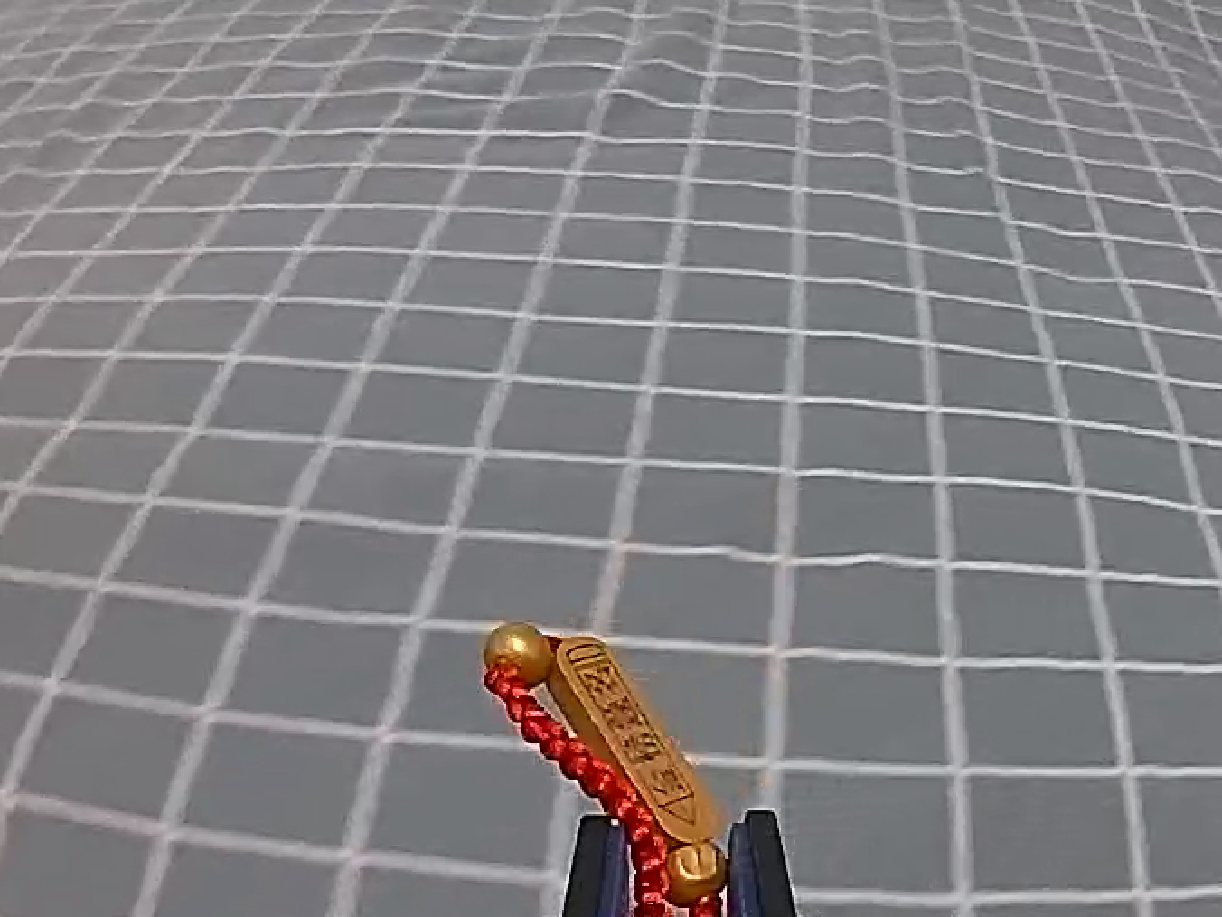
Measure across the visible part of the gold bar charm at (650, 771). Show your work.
Physical span ≈ 3.0 cm
Opposite edges: (555, 640), (703, 843)
Span in the image = sqrt((703 - 555)^2 + (843 - 640)^2) = 251 px
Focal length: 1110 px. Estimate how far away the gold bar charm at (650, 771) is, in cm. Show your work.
Depth = focal length * physical span / span in the image = 1110 * 3.0 / 251 = 13.3 cm
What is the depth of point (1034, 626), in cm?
31.4
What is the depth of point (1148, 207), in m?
0.499
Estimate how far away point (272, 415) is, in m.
0.352
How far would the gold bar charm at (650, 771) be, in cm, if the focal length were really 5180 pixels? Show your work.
Depth = focal length * physical span / span in the image = 5180 * 3.0 / 251 = 61.9 cm
